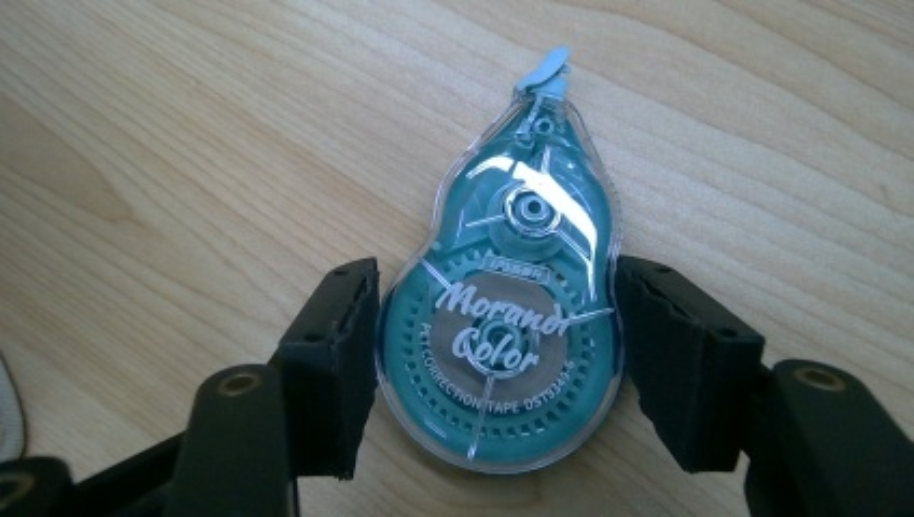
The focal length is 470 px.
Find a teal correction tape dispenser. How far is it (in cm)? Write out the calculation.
Position in the image: (499, 347)
Edge pixels: (495, 122), (502, 471)
Apparent span = √((502 - 495)² + (471 - 122)²) = 349 px
Real span ≈ 6.5 cm
Depth = focal length · real span / apparent span = 470 · 6.5 / 349 = 8.8 cm
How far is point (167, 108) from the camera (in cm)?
12.2
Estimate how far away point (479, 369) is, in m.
0.083
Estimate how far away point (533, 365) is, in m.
0.083
